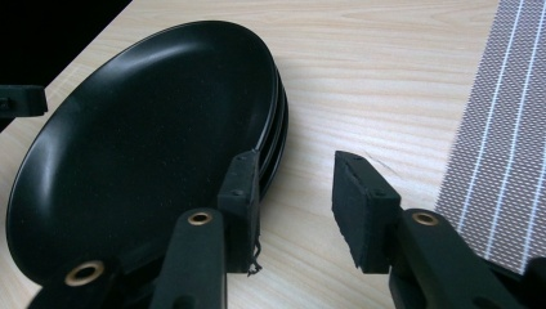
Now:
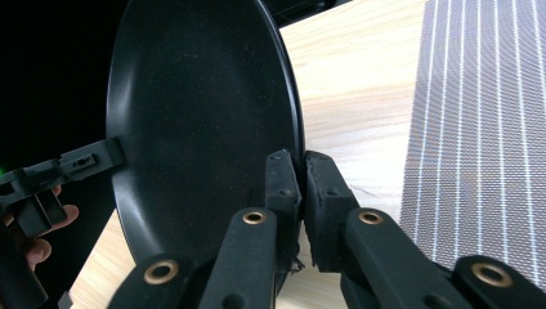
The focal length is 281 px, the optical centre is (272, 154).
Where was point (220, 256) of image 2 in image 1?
on the gripper
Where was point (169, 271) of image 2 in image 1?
on the gripper
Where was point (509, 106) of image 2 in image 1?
out of view
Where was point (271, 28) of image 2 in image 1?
moved
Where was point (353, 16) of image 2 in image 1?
out of view
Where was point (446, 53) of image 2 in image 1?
out of view
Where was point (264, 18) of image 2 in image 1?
moved
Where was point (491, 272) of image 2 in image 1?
on the gripper
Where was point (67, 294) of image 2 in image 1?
out of view
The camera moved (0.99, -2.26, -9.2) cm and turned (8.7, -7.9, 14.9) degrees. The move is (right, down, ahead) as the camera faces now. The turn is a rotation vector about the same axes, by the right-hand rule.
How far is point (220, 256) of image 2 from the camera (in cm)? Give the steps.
Same point in image 1: it moves with the camera, so can't triangulate
Depth by eye ≈ 5.7 cm
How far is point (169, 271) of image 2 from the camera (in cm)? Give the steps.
Same point in image 1: it moves with the camera, so can't triangulate
Depth by eye ≈ 5.7 cm
